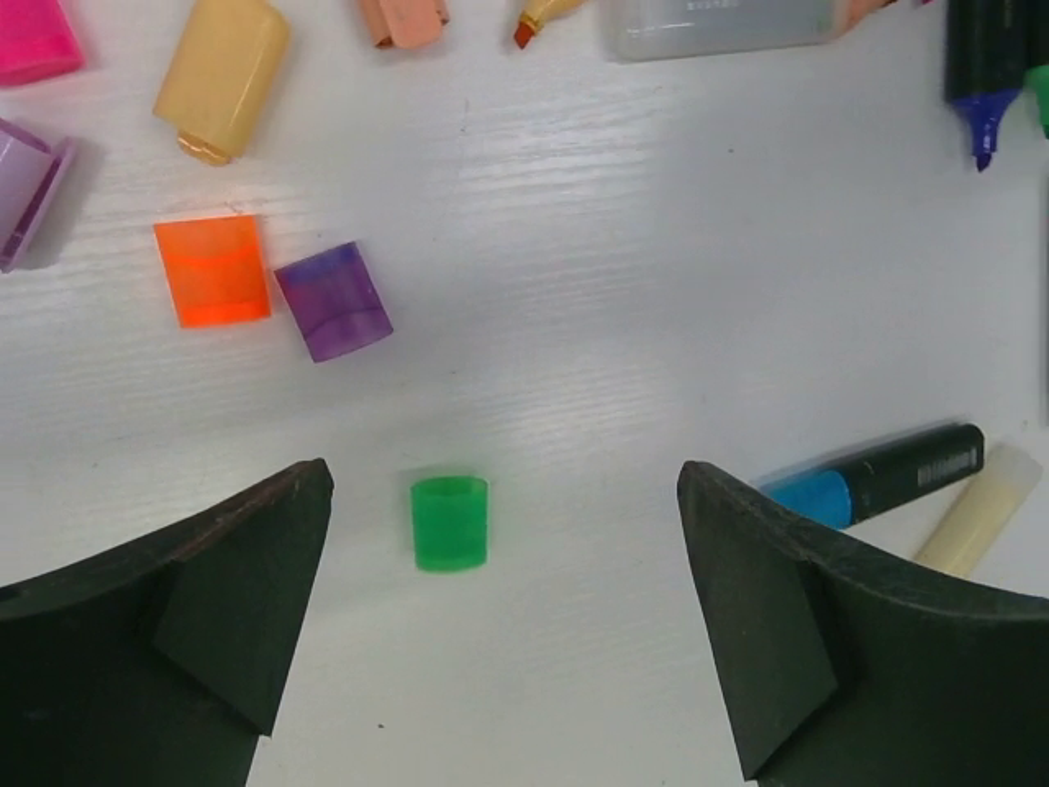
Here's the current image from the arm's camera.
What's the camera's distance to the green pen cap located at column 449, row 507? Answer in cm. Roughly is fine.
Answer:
roughly 22 cm
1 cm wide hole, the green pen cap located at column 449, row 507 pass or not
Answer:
no
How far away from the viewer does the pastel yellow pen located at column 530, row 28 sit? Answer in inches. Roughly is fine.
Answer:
roughly 7 in
